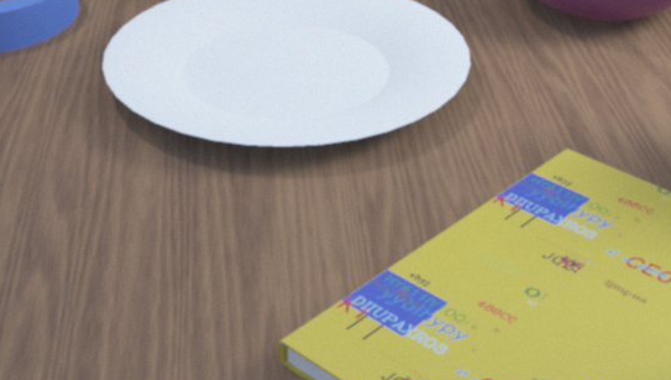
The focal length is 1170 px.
the spot at 580,206–the plate at pixel 286,62 distance (centimetres) = 20.0
farther one between the plate at pixel 286,62 and the spot at 604,305 = plate at pixel 286,62
the spot at 639,271 depth (centimetres) = 47.7
deeper of the spot at 297,82 and the spot at 588,235 = spot at 297,82
